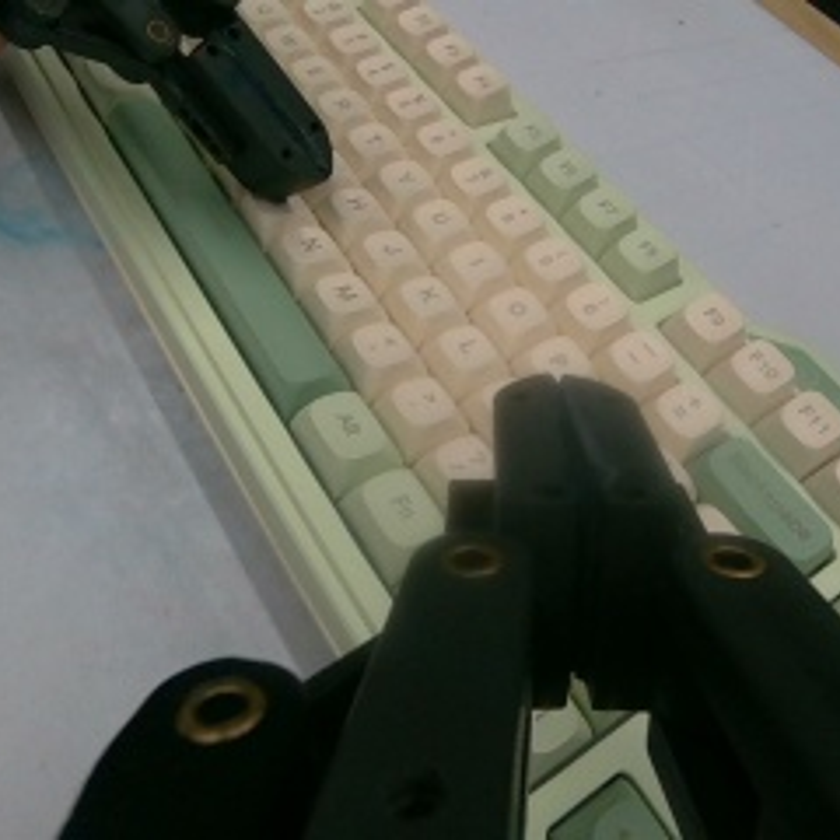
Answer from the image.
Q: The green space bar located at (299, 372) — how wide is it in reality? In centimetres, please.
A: Approx. 1.7 centimetres.
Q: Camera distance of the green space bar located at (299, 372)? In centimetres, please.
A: Approx. 17.6 centimetres.
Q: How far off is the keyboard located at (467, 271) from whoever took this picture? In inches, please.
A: Approx. 8.1 inches.
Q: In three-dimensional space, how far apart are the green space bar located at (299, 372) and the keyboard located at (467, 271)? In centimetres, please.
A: Approx. 5.6 centimetres.
